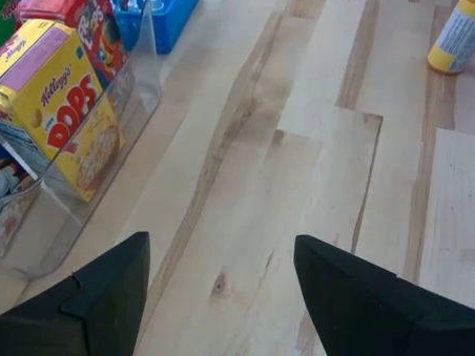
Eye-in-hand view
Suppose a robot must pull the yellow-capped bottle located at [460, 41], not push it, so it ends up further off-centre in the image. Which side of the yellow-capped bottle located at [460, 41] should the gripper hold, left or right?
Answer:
Right.
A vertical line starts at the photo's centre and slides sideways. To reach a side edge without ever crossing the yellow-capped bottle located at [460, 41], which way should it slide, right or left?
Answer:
Left.
